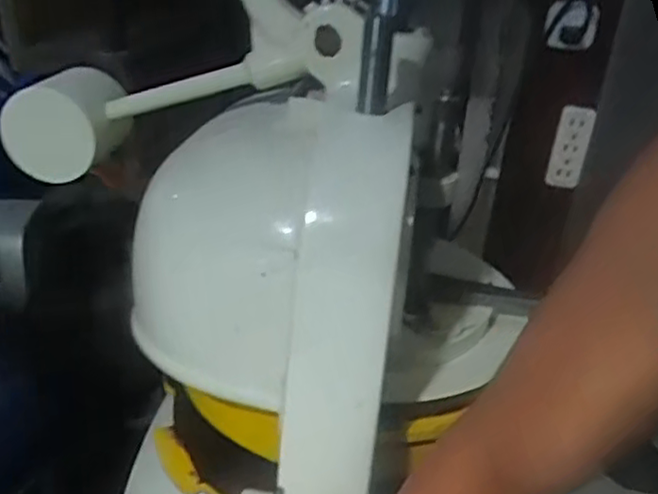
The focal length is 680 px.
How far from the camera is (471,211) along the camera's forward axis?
3.252 ft

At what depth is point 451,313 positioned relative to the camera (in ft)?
2.22

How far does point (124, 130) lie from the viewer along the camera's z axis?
70.9cm

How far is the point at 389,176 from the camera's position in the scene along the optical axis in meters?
0.61

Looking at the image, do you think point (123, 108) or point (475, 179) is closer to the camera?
point (123, 108)

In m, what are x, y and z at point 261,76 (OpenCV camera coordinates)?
(-0.066, -0.168, 0.665)

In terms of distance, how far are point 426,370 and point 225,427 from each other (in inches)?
7.65

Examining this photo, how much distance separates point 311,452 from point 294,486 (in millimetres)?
33

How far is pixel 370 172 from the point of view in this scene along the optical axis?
1.967 feet

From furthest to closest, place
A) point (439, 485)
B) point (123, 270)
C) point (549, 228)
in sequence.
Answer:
point (123, 270) > point (549, 228) > point (439, 485)

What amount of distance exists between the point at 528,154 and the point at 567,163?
0.07 meters

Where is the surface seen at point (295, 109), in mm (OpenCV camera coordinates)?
(-31, -127, 624)

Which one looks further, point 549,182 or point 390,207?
point 549,182

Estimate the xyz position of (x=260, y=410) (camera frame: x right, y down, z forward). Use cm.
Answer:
(-5.8, 13.8, 56.9)

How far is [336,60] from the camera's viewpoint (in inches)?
23.40

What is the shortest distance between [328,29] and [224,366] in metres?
0.30

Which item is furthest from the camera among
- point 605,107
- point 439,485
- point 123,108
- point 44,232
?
point 44,232

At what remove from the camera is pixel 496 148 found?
3.070 ft

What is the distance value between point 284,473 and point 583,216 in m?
0.56

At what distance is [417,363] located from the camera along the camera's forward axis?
0.63 m

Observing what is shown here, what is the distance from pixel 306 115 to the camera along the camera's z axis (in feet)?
2.00

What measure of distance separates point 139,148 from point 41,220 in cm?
47.7
